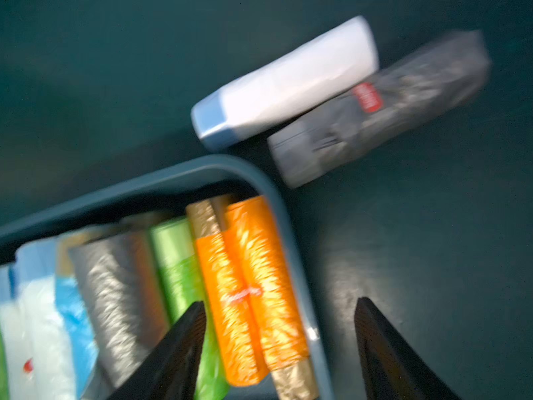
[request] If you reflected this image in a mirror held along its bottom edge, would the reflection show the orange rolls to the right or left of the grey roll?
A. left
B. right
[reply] A
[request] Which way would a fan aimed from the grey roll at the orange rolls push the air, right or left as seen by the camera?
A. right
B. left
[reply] B
